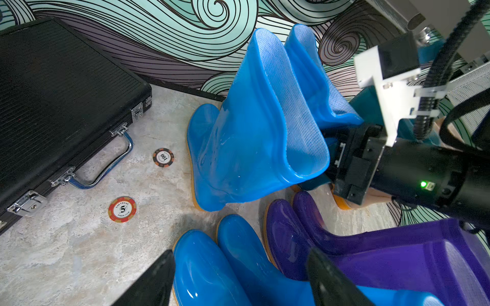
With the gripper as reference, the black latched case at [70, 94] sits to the left.
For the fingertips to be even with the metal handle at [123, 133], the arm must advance 24.1 cm.
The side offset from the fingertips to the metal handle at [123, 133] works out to 22.0 cm to the left.
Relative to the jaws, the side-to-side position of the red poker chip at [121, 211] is 20.4 cm to the left.
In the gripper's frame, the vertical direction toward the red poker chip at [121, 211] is down.
